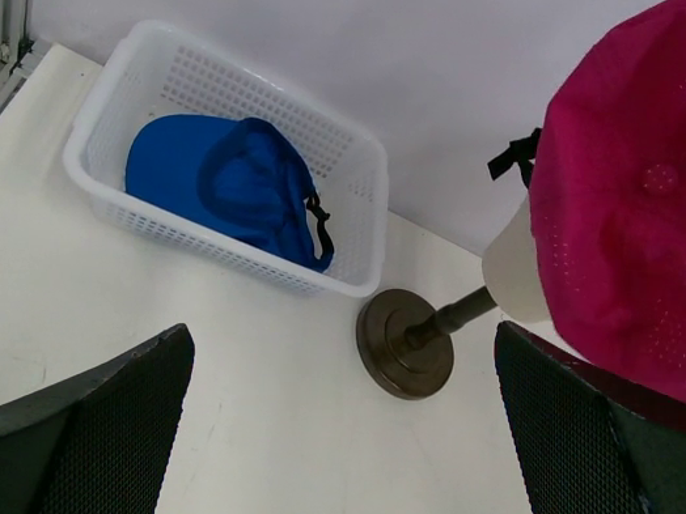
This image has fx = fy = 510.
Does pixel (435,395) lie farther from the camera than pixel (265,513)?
yep

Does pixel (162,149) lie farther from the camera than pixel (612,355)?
yep

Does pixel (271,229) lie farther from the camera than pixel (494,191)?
nope

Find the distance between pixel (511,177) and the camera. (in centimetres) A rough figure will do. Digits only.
76

